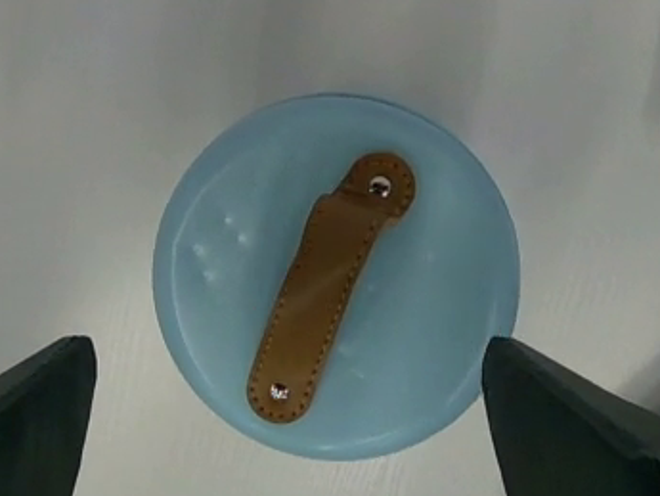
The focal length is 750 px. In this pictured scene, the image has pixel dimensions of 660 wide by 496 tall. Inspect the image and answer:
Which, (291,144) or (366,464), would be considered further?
(366,464)

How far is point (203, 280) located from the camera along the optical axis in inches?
8.41

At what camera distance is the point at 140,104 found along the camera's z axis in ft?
1.200

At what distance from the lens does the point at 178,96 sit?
1.196 ft

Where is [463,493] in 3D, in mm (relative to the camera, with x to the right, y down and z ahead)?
(69, 127, 389)

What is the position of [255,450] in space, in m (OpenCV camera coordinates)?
(-0.039, 0.106, 0.391)

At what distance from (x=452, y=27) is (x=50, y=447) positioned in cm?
28.9

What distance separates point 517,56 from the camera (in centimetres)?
35.5

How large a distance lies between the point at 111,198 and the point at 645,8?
0.269 m

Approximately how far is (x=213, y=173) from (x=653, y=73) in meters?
0.238

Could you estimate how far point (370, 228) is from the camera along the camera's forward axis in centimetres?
19.3

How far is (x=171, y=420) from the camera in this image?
1.280 feet

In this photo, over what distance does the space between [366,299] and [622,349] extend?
219 mm

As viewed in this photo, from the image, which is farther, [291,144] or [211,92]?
[211,92]

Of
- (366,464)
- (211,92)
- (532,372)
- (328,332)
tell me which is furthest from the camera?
(366,464)

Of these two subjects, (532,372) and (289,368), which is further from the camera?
(289,368)

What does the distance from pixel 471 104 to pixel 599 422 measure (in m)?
0.278

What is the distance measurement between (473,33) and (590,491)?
0.948 feet

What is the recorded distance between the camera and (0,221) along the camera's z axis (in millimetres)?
378

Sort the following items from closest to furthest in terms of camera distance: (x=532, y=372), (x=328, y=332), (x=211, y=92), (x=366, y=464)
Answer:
(x=532, y=372) → (x=328, y=332) → (x=211, y=92) → (x=366, y=464)

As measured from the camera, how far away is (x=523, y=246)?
1.209ft

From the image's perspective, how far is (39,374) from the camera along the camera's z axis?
0.118m

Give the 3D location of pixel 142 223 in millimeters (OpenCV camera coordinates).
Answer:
(-95, -13, 375)
